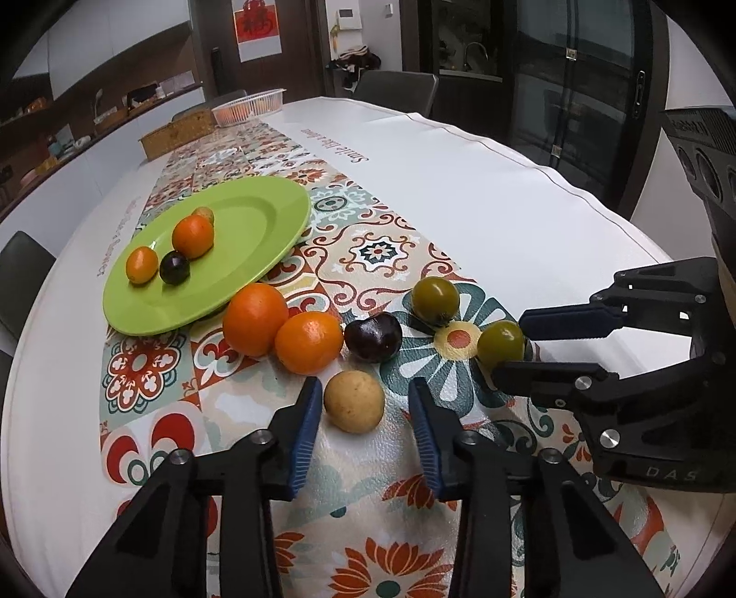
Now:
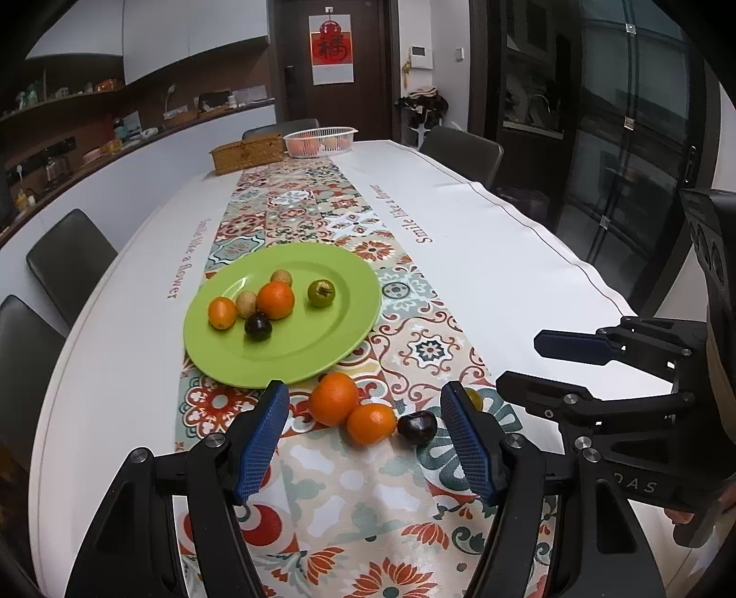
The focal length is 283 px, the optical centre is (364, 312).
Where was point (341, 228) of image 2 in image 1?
[269, 167]
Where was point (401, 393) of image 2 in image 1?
[347, 303]
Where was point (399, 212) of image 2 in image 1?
[331, 143]
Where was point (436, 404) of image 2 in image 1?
[396, 309]
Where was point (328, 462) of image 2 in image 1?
[261, 409]
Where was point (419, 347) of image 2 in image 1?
[364, 251]
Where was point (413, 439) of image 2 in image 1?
[372, 355]
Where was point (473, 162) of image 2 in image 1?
[408, 97]
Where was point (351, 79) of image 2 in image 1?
[278, 51]
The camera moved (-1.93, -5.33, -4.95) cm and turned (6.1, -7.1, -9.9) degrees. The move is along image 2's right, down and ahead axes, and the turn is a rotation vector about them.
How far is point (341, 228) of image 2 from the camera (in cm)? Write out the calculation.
Same point in image 1: (269, 167)
Lens distortion: too large to triangulate
Depth ~ 43.2 cm
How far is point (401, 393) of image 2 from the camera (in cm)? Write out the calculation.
Same point in image 1: (347, 303)
Lens distortion: small
With the camera's turn undone = (347, 303) rotated by (-6.1, 7.1, 9.9) degrees = (381, 333)
Parallax in y = 333 - 393 = -60 px
Pixels from centre = 333 - 312 = 21 px
Depth = (focal length * move down - pixels from centre * move ahead) / parallax = (283 * (-5.33) - 21 * (-4.95)) / (-60) = (-1508.39 - (-103.95)) / (-60) = -1404.44 / (-60) = 23.4 cm
